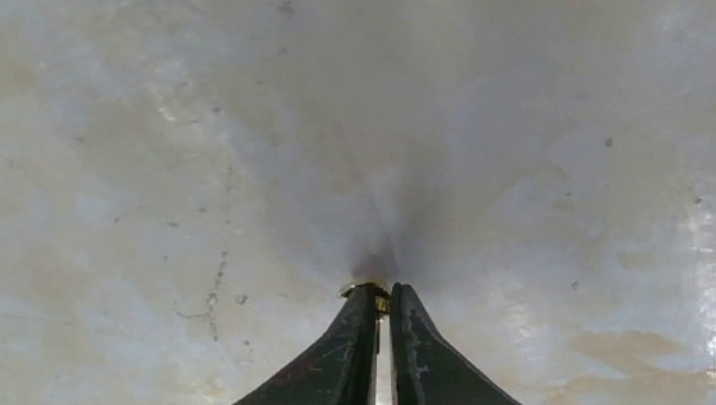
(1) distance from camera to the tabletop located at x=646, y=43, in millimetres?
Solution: about 113 millimetres
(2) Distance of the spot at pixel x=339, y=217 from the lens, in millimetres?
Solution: about 143 millimetres
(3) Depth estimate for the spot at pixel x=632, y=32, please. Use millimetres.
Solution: about 112 millimetres
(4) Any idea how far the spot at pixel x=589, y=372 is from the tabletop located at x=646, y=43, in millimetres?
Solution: about 92 millimetres
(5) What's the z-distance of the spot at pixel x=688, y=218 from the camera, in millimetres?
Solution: about 132 millimetres
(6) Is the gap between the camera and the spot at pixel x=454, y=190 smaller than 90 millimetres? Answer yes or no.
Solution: no
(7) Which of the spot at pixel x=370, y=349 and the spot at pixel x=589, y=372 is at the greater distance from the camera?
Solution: the spot at pixel x=589, y=372
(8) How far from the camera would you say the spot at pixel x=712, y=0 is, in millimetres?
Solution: about 107 millimetres
